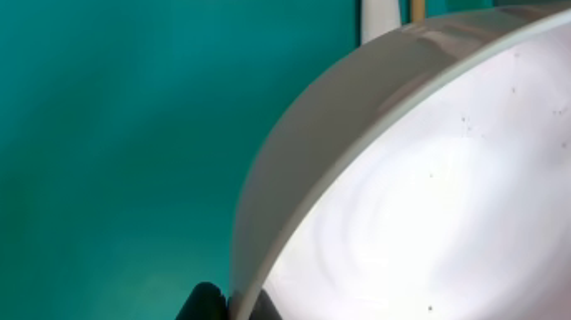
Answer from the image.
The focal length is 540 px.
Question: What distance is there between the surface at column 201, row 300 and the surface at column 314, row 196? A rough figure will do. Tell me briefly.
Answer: Somewhere around 29 mm.

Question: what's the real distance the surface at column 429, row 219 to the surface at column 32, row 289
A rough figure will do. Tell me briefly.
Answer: About 201 mm, straight-line.

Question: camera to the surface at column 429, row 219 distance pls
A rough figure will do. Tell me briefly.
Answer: Around 132 mm.

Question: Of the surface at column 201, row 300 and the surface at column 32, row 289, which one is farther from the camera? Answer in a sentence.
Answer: The surface at column 32, row 289 is further.

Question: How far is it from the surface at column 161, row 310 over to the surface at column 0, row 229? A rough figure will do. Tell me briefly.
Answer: Somewhere around 88 mm.

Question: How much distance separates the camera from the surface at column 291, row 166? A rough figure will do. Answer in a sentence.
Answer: The surface at column 291, row 166 sits about 83 mm away.

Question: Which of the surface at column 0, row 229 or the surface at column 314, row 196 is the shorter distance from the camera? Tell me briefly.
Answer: Going with the surface at column 314, row 196.

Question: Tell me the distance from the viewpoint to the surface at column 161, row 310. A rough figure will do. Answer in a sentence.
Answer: It's roughly 273 mm from the lens.

